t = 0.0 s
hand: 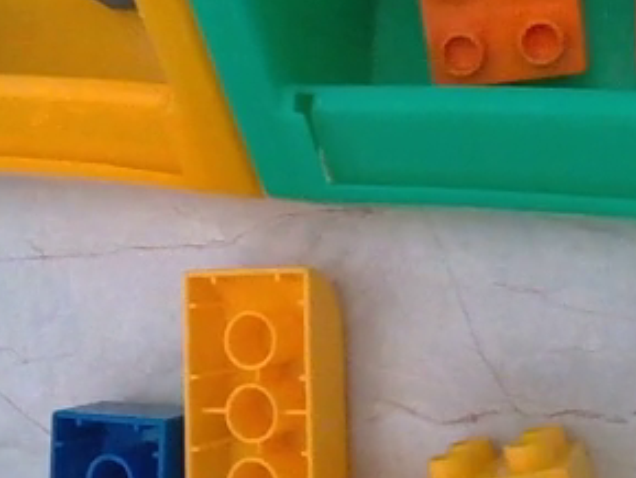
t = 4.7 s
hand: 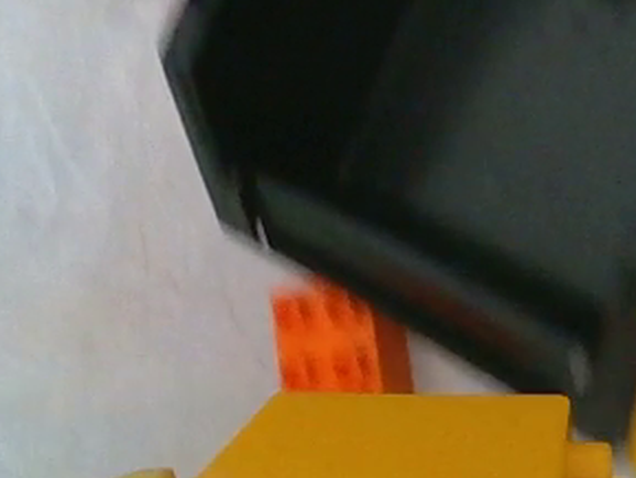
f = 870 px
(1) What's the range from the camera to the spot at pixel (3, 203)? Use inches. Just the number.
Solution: 13.0
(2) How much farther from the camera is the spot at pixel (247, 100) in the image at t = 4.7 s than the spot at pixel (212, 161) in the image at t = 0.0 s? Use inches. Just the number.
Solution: 1.2
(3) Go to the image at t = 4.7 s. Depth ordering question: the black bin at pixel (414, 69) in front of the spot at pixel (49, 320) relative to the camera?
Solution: yep
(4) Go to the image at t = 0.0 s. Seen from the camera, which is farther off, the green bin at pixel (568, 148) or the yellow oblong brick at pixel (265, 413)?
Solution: yellow oblong brick
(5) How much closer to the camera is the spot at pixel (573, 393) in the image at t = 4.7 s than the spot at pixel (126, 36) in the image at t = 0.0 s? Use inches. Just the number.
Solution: 2.2
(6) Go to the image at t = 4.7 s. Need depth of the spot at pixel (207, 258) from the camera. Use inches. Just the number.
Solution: 11.1
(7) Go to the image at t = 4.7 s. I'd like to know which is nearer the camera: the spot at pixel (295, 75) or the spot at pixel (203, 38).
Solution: spot at pixel (203, 38)
